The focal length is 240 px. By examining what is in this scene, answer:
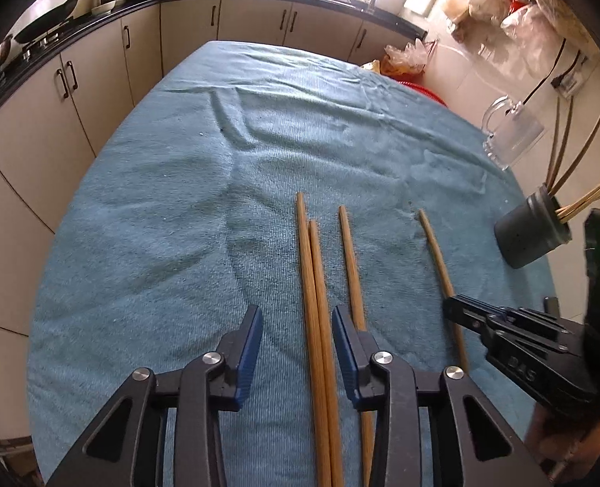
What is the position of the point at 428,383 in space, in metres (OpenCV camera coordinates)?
(0.046, 0.049, 0.066)

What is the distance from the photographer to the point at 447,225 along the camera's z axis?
219mm

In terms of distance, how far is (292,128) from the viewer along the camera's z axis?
0.222 meters

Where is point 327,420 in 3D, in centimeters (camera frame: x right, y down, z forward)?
(1.6, 10.4, 11.4)

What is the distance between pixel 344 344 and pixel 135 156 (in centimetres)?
21.3

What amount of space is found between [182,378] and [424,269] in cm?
19.1

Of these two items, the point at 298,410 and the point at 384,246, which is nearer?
the point at 298,410

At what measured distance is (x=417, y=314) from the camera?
0.540 ft

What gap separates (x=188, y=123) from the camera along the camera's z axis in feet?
0.640

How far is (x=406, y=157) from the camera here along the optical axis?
0.253m

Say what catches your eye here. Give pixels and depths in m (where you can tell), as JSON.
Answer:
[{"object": "blue towel", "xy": [162, 223], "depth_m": 0.147}, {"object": "clear glass mug", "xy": [508, 132]}]

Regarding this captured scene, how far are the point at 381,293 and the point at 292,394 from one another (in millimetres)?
93

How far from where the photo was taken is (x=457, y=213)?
234 mm

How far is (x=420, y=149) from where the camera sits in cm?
27.2

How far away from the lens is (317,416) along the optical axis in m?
0.116

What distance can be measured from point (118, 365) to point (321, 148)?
237 mm

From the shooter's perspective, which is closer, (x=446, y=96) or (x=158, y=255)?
(x=158, y=255)

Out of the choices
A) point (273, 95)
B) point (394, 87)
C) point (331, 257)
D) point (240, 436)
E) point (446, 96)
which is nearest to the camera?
point (240, 436)
